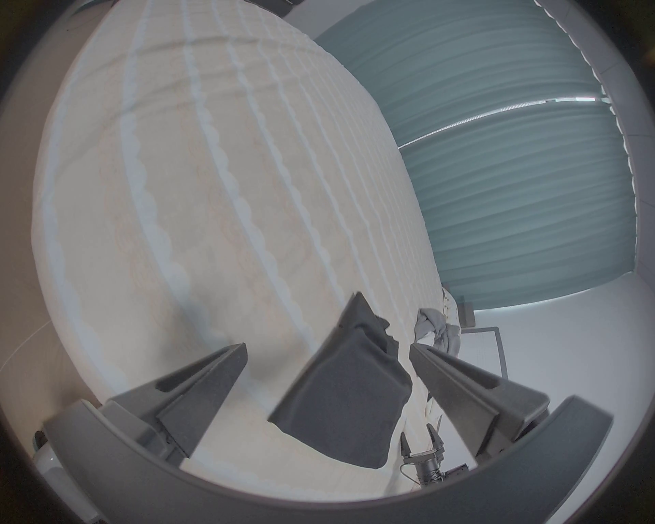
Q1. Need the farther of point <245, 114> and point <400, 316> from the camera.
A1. point <400, 316>

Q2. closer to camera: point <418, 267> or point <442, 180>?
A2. point <418, 267>

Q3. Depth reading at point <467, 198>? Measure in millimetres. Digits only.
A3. 1161

